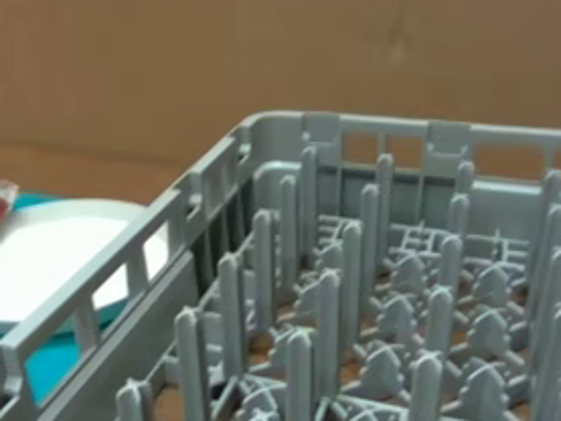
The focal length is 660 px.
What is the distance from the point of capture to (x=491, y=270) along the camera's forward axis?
0.436m

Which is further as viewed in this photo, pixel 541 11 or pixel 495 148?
pixel 495 148

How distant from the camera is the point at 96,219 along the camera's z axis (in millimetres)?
559

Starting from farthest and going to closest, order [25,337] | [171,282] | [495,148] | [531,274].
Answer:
[495,148] > [531,274] > [171,282] > [25,337]

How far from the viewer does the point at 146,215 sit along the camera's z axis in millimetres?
363

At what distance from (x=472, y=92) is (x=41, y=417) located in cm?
44.8

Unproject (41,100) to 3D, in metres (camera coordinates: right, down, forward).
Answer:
(-0.279, -0.129, 0.751)

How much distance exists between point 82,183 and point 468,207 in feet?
1.292

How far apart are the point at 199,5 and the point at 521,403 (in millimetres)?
457

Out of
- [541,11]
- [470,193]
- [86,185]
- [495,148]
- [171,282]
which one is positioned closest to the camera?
[171,282]

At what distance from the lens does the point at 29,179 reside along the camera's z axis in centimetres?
69.1

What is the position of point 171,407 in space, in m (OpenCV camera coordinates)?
(-0.063, 0.113, 0.367)

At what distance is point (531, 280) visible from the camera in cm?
45.1

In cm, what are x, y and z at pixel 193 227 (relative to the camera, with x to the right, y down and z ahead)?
(-5.6, 1.1, 41.3)

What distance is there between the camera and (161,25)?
25.92 inches

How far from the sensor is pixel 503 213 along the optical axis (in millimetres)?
494

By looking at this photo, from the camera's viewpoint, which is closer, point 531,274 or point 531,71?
point 531,274

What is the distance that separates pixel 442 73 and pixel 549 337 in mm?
286

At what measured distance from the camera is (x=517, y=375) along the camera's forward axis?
379 mm

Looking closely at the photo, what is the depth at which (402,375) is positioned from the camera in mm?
358

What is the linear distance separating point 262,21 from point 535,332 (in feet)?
1.262

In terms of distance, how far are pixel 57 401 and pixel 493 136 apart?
13.60 inches

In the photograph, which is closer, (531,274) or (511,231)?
(531,274)
